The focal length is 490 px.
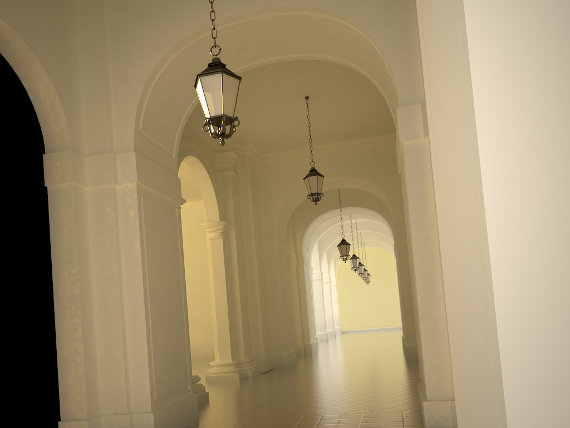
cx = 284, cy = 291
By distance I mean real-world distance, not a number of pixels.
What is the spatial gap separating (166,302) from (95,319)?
41.7 inches

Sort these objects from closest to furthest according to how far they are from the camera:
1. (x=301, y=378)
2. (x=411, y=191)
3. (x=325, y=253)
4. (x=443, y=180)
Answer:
(x=443, y=180) → (x=411, y=191) → (x=301, y=378) → (x=325, y=253)

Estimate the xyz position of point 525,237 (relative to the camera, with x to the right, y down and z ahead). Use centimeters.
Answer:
(73, -17, 148)

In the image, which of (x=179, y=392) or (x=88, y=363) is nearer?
(x=88, y=363)

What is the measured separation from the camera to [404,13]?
6031 mm

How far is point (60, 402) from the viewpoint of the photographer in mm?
6438

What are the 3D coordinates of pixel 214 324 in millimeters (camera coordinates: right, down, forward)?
(-1972, 894, 13547)

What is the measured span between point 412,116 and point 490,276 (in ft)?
16.3

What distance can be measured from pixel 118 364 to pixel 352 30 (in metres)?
5.42

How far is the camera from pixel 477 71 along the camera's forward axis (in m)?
1.52

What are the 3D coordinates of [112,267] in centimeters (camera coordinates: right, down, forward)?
(-236, -33, 667)

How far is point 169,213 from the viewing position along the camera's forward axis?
303 inches

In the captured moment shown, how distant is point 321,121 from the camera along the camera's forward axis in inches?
506

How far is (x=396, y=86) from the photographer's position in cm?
602

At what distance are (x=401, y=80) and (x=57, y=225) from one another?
483 centimetres

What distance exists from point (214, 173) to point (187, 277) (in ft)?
26.0

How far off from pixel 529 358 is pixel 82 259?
618cm

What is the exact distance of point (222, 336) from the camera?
1311 cm

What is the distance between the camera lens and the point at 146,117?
7.04 meters

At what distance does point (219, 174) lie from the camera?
44.7ft

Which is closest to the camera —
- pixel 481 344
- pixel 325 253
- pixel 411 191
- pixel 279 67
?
pixel 481 344

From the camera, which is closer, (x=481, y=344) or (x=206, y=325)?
(x=481, y=344)

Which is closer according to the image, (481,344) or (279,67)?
(481,344)
